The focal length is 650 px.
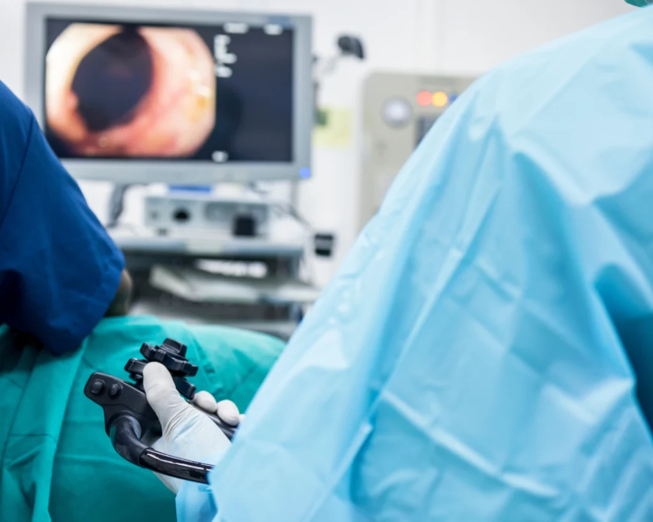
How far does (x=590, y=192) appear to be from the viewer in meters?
0.37

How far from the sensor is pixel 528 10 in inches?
120

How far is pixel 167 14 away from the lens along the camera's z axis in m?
1.70

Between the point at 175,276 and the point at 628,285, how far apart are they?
132 centimetres

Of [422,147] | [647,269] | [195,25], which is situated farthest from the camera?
[195,25]

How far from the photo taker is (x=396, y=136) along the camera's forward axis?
2.53 metres

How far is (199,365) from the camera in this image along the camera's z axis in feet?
2.66

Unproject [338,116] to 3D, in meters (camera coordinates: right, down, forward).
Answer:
(0.05, -0.66, 2.96)

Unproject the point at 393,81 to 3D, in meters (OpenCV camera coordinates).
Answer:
(0.26, -0.70, 2.52)

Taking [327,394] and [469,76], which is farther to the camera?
[469,76]

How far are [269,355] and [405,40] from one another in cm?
245

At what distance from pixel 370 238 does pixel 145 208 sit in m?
1.36

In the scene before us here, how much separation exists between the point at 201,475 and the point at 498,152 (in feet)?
1.07

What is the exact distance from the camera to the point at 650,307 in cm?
36

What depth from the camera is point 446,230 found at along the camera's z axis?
0.41 m

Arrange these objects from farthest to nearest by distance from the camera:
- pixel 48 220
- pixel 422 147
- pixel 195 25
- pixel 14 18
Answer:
1. pixel 14 18
2. pixel 195 25
3. pixel 48 220
4. pixel 422 147

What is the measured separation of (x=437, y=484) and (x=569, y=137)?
22 centimetres

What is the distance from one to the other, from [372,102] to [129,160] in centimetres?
113

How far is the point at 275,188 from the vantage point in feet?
9.39

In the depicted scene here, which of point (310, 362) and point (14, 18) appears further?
point (14, 18)

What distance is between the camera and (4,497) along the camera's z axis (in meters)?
0.66

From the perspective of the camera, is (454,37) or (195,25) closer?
(195,25)

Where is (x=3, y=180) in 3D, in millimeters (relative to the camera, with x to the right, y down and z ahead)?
(-337, -84, 674)
